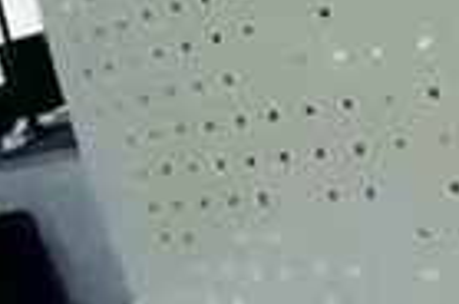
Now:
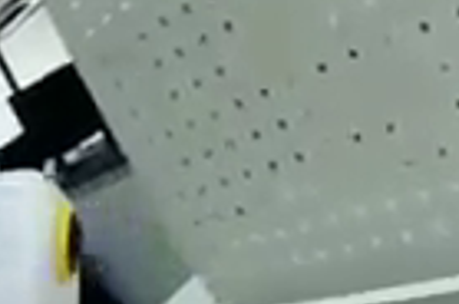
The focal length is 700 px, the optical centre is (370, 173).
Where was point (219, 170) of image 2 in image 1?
[186, 224]
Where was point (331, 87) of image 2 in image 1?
[327, 176]
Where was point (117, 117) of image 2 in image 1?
[89, 137]
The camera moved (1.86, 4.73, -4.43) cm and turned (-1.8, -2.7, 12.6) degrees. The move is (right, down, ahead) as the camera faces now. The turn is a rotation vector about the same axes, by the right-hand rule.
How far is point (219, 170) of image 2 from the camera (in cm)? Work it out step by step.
In image 1: (186, 224)
Lens distortion: too large to triangulate
Estimated depth ≈ 52.5 cm
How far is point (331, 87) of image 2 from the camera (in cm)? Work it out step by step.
In image 1: (327, 176)
Lens distortion: small
Corrected for the turn = (327, 176) rotated by (1.8, 2.7, -12.6) degrees = (359, 160)
Parallax in y = 160 - 87 = 73 px
Pixels from centre = 160 - 173 = -13 px
Depth = (focal length × move down - pixels from centre × move ahead) / parallax = (700 × 4.73 - (-13) × (-4.43)) / 73 = (3311 - 57.59) / 73 = 3253.41 / 73 = 44.6 cm
